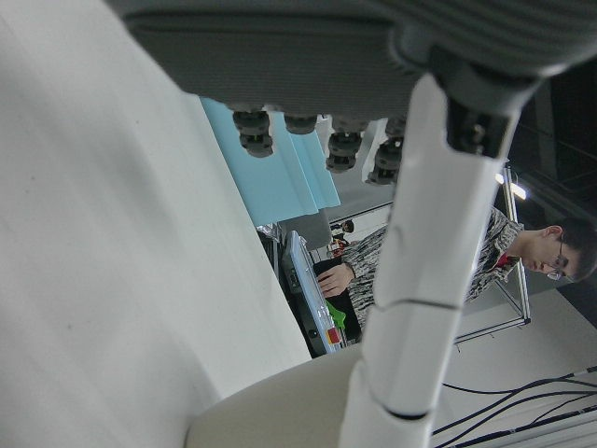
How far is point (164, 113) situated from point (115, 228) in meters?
0.174

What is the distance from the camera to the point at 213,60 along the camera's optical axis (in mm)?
81

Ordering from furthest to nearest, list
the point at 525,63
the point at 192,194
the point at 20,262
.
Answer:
the point at 192,194
the point at 20,262
the point at 525,63

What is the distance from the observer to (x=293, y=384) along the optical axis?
222mm

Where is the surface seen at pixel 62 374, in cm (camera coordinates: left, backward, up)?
(8.9, -16.1, -5.7)

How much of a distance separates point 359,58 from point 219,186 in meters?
0.415

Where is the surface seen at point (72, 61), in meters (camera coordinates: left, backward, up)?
(0.130, -0.245, 0.092)

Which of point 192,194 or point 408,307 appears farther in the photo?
point 192,194

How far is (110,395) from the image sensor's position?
184 mm

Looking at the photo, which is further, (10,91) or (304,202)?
(304,202)

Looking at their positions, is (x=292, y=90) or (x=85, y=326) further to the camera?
(x=85, y=326)

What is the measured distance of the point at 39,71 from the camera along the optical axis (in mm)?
210

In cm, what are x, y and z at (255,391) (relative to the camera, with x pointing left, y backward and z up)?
(2.4, -23.2, -9.1)

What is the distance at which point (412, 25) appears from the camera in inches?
2.37

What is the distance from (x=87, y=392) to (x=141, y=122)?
205mm

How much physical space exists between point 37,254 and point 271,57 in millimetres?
139

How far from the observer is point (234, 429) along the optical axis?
8.49 inches

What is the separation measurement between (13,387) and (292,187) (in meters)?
0.451

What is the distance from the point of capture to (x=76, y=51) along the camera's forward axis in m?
0.254

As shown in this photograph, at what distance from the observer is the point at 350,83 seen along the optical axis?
3.32 inches

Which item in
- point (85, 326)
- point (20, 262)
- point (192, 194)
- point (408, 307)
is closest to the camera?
point (408, 307)

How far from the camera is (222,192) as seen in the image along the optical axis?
48.0 cm

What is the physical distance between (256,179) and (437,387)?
0.489 m
